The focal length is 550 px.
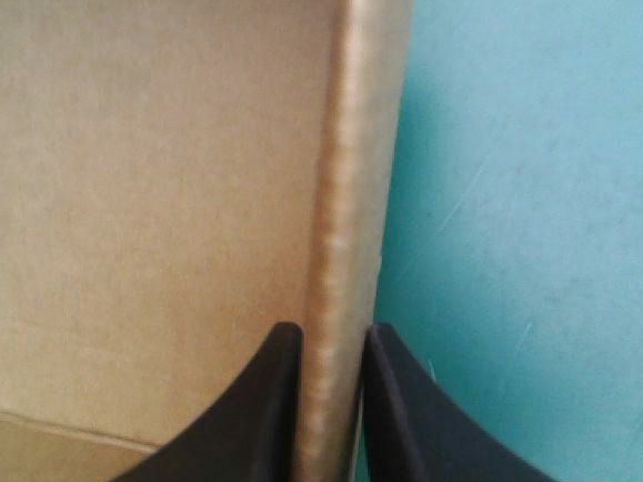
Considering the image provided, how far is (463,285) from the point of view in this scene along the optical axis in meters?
0.185

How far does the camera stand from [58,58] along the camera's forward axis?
0.181 meters

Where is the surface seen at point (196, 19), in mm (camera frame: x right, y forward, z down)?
(-40, 172, -70)

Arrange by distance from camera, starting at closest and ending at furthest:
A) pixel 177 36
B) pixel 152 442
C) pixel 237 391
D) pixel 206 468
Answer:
pixel 206 468 → pixel 237 391 → pixel 177 36 → pixel 152 442

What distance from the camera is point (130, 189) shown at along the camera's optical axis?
186mm

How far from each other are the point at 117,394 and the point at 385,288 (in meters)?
0.104

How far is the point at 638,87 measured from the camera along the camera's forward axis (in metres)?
0.177

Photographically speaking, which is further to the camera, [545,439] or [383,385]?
[545,439]

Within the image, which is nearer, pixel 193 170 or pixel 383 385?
pixel 383 385

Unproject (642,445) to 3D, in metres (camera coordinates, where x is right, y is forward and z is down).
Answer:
(0.098, 0.170, 0.062)

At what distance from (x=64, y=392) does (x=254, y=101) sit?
0.422 ft

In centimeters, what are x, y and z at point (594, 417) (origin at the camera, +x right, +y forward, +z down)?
(8.5, 17.3, 5.5)

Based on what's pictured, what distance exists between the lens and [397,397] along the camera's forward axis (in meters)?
0.089

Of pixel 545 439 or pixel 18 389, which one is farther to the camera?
pixel 18 389

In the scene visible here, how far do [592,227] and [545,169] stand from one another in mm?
24

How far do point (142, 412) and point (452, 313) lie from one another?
11.5 centimetres

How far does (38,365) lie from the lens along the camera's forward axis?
208mm

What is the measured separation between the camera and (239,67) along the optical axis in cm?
17.2

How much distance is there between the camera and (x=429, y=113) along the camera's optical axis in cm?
19.2

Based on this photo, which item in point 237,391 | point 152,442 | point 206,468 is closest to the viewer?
point 206,468

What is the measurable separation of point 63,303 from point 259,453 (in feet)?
0.503

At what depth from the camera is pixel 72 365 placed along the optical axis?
20.5cm

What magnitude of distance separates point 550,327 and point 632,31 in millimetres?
101
